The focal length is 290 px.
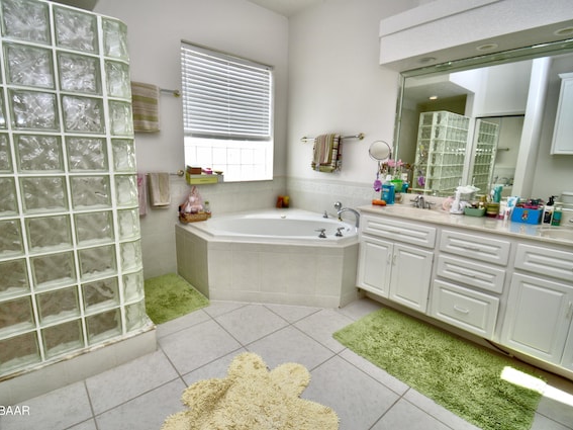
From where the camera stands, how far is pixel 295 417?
1.42 meters

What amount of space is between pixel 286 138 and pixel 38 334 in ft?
10.4

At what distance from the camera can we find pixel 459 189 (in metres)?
2.33

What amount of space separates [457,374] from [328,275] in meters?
1.04

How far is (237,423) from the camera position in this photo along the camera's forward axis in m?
1.36

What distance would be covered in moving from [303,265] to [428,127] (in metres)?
1.64

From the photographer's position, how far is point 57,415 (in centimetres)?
137

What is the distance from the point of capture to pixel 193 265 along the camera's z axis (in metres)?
2.70

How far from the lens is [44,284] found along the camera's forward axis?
4.66 ft

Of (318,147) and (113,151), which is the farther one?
(318,147)

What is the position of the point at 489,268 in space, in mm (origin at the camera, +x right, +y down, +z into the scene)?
(1268, 335, 1864)

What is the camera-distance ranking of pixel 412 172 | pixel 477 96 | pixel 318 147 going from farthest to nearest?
1. pixel 318 147
2. pixel 412 172
3. pixel 477 96

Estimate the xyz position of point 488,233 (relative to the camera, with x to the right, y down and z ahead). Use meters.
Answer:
(1.25, 0.11, 1.85)

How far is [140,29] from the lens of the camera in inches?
98.6

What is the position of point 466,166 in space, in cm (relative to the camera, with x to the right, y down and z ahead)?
(145, -39, 239)

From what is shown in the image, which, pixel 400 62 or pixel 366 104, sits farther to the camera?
pixel 366 104

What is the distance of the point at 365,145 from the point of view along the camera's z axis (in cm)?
298

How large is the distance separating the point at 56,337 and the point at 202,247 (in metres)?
1.18

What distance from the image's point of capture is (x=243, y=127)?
11.1 ft

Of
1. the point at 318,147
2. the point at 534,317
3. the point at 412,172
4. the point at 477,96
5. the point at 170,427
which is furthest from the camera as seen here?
the point at 318,147

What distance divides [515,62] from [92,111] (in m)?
2.77

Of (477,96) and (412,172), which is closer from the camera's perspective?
(477,96)

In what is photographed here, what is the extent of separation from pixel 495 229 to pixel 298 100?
257 centimetres
